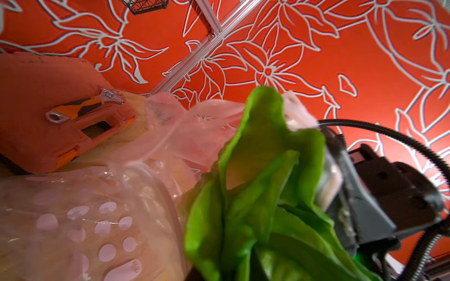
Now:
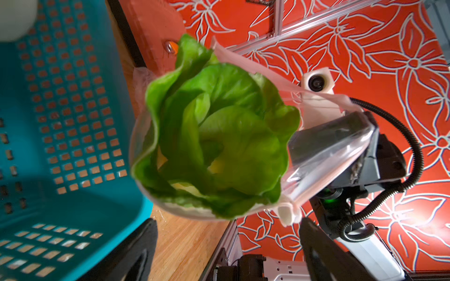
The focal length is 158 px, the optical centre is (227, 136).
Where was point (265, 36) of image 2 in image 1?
[207, 39]
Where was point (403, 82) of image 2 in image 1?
[378, 26]
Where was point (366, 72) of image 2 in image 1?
[332, 32]
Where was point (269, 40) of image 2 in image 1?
[212, 41]
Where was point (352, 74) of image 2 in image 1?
[317, 41]
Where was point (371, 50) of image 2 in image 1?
[328, 4]
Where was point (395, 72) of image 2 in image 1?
[365, 18]
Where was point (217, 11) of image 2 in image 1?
[132, 36]
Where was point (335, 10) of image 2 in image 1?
out of view
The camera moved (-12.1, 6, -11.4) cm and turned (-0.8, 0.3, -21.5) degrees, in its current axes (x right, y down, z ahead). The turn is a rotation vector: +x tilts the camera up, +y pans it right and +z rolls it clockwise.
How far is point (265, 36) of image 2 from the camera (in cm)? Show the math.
Match in image 1: (207, 39)
Lens distortion: small, but non-square pixels can throw off triangulation
Depth by eye ≈ 73.4 cm
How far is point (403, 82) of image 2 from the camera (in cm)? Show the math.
Match in image 1: (378, 26)
Lens distortion: small, but non-square pixels can throw off triangulation
Depth by eye ≈ 61.0 cm
